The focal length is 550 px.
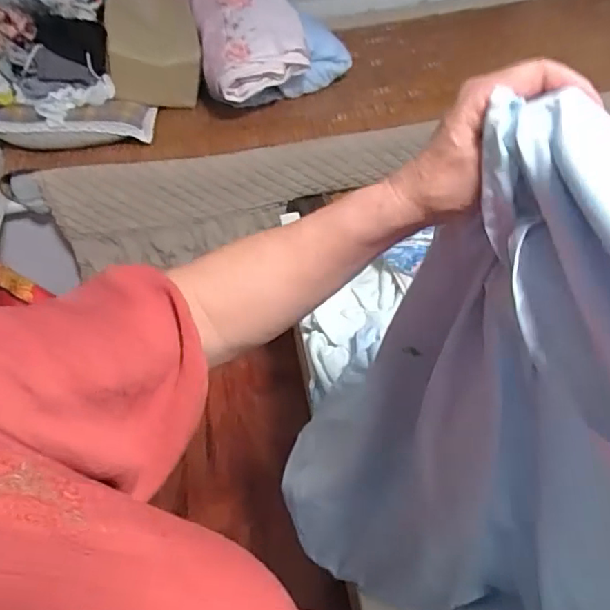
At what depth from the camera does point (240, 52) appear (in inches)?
50.35

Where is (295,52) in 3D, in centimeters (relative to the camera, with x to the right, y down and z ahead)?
(-2.0, -56.9, 123.3)

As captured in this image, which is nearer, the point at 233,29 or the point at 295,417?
the point at 233,29

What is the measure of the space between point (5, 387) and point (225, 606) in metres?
0.148

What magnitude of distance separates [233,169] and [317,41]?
1.277 feet

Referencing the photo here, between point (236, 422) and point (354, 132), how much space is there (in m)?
0.924

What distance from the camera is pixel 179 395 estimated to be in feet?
1.304

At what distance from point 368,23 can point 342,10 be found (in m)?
0.157

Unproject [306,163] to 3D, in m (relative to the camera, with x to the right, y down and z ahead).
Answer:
(0.003, -0.329, 1.278)

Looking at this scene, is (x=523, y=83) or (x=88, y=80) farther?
(x=88, y=80)

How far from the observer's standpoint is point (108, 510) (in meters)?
0.275

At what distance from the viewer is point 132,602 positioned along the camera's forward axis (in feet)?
0.798

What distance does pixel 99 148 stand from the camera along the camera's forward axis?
1.271 metres

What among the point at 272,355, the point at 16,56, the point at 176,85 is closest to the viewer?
the point at 16,56

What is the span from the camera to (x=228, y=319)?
15.94 inches

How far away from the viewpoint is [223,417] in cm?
168.2

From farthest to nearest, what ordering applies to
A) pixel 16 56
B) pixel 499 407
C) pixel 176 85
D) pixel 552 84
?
1. pixel 176 85
2. pixel 16 56
3. pixel 499 407
4. pixel 552 84

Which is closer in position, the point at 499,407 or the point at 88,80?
the point at 499,407

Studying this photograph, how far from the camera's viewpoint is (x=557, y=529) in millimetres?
546

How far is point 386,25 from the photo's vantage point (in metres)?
1.663

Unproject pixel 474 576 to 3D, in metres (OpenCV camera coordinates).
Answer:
(0.202, 0.322, 0.658)

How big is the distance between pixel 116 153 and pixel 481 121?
1113mm

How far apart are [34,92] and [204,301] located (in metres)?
1.110
